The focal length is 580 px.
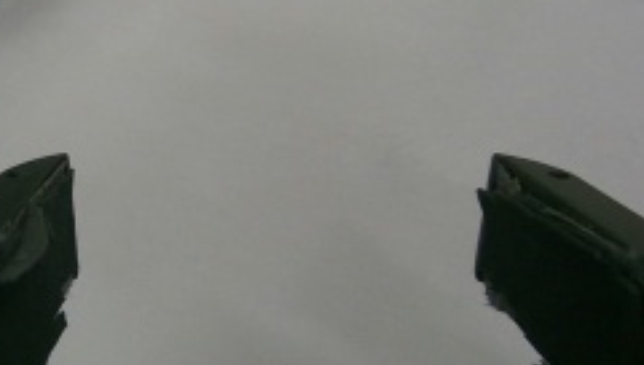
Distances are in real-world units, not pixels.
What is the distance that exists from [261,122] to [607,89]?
11.7 cm

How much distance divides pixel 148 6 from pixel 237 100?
0.059 m

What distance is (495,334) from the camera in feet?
0.564

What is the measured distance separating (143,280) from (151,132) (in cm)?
5.3

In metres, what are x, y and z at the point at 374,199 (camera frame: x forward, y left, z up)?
(0.189, -0.016, -0.005)

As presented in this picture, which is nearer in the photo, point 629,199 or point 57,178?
point 57,178

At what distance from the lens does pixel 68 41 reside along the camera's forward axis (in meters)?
0.212

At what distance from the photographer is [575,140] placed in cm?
20.3

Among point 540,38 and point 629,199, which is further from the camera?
point 540,38

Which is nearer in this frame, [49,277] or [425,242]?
[49,277]

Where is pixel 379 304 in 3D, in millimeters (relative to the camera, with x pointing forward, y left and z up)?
(174, -16, -35)

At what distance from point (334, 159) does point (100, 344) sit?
93 millimetres

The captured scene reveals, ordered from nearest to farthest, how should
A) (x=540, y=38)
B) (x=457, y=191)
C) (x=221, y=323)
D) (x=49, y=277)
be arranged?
(x=49, y=277), (x=221, y=323), (x=457, y=191), (x=540, y=38)

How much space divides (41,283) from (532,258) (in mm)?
71

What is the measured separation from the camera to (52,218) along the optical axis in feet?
0.276

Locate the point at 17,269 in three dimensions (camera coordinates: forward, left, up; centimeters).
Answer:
(7.1, 4.0, -1.2)

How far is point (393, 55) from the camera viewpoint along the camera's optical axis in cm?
21.5

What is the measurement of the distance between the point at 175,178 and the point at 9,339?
0.122 metres

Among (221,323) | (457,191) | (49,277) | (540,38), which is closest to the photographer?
(49,277)

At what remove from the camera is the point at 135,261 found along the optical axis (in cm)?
17.4

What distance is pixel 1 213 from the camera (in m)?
0.074

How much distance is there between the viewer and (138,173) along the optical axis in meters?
0.188

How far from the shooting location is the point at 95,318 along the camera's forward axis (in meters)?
0.165
